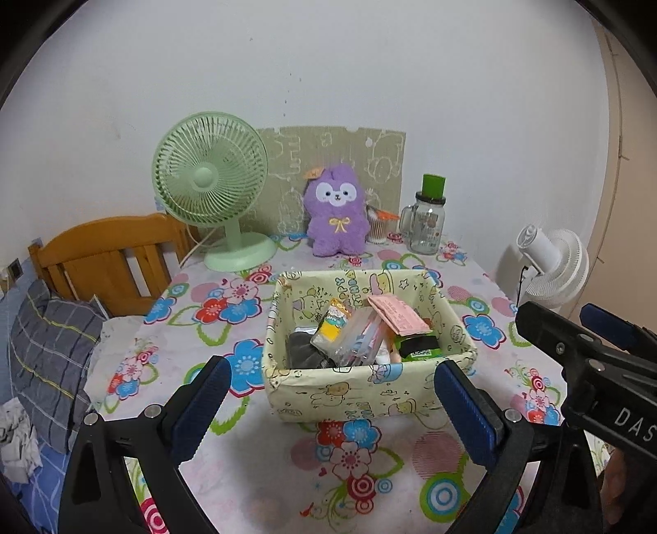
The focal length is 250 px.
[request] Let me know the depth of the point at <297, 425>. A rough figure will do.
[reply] 241 millimeters
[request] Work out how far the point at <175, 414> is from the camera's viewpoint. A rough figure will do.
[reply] 65 millimeters
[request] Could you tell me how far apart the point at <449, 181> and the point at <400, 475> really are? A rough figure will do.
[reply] 696 millimeters
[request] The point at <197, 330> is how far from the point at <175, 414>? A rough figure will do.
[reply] 330 millimeters
